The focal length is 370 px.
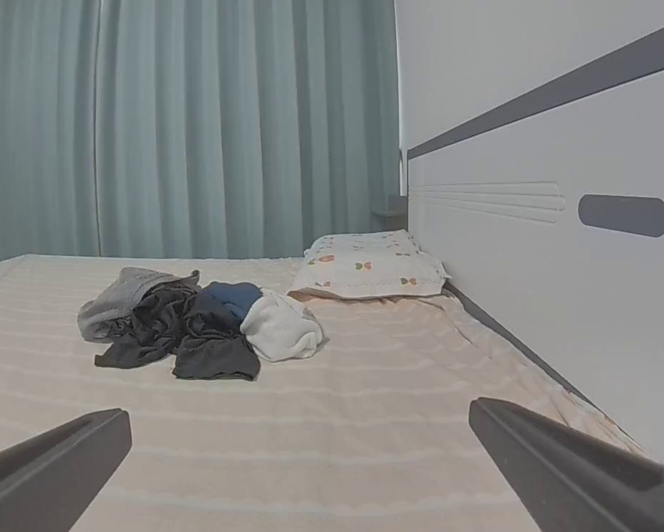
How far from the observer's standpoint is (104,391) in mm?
506

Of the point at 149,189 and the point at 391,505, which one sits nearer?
the point at 391,505

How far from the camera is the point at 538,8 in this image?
0.471 m

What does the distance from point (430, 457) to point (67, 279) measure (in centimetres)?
131.1

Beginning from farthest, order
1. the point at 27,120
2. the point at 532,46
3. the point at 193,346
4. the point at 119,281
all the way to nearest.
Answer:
1. the point at 27,120
2. the point at 119,281
3. the point at 193,346
4. the point at 532,46

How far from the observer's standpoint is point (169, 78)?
1.720m

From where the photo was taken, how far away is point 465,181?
0.882m

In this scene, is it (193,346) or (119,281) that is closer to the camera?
(193,346)

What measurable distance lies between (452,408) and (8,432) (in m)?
0.601

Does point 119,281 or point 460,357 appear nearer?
point 460,357

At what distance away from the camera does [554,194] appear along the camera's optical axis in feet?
1.659

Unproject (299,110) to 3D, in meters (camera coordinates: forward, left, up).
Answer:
(1.792, 0.156, 0.795)

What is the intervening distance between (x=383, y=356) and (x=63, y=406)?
531mm

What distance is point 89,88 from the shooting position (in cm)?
171.3

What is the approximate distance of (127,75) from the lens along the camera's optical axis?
170.8 centimetres

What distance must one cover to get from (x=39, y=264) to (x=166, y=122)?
3.216ft

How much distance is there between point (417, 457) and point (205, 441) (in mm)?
251

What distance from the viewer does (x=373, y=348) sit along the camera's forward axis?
70.3cm

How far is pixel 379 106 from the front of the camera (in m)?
1.812

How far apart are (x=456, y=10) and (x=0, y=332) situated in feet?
4.600

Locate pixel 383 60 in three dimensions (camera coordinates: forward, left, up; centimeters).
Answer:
(174.7, -28.7, 105.0)

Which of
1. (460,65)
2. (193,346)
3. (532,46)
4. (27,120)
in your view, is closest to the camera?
(532,46)

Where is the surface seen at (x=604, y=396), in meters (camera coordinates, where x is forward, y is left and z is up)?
(0.399, -0.337, -0.166)
